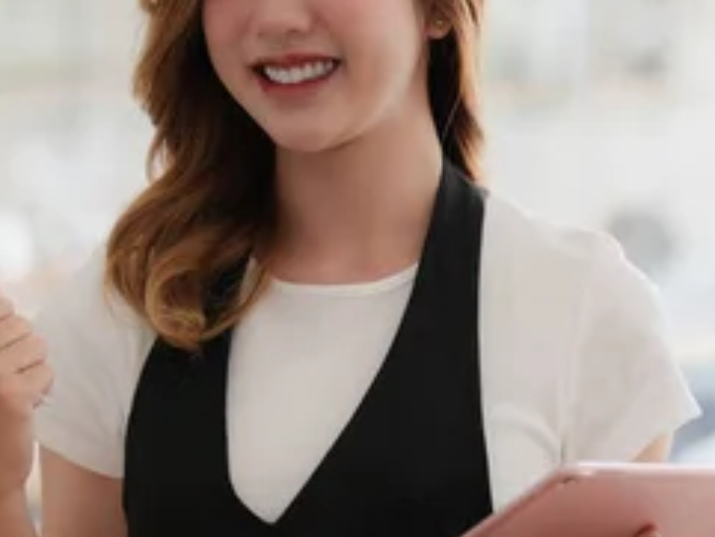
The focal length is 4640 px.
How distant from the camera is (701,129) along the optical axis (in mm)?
8511

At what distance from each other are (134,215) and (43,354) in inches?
11.6

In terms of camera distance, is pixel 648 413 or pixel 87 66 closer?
pixel 648 413

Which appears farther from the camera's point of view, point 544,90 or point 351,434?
point 544,90

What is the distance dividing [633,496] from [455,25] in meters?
0.58

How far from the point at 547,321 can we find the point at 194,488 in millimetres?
259

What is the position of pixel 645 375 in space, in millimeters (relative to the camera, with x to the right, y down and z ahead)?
(188, 70, 3046)

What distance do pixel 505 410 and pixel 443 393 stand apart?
4 cm

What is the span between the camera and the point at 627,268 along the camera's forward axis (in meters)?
3.11

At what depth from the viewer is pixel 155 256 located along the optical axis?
10.6ft

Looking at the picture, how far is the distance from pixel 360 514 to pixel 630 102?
548 centimetres

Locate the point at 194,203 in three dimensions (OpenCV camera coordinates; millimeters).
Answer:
(-115, -46, 3283)

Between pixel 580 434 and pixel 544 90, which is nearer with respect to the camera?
pixel 580 434

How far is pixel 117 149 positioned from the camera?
7.72 meters

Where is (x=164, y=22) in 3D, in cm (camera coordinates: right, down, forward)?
(-13, -17, 319)

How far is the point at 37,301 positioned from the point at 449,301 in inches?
177

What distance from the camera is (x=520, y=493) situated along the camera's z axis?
2814 millimetres

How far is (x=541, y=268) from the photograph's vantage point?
311cm

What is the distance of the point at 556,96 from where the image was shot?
833 cm

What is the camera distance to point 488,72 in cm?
819

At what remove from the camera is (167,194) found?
3301 millimetres
